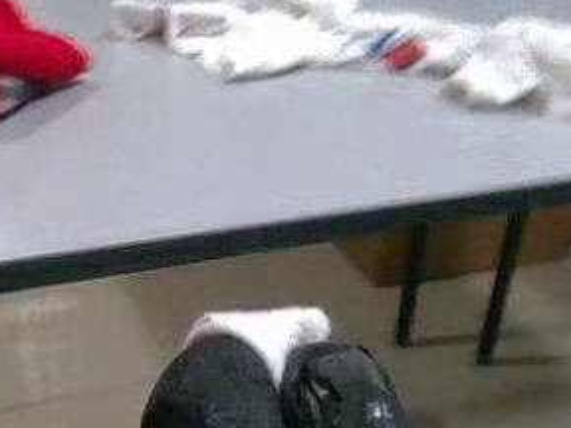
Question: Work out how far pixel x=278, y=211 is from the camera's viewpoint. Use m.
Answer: 0.422 meters

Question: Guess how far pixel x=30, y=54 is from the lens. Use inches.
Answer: 18.8 inches

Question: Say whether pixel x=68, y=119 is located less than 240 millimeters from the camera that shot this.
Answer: Nope

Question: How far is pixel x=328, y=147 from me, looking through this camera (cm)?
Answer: 51.0 centimeters

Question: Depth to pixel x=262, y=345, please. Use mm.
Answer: 90 millimeters

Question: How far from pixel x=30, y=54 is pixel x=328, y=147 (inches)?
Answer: 7.4 inches

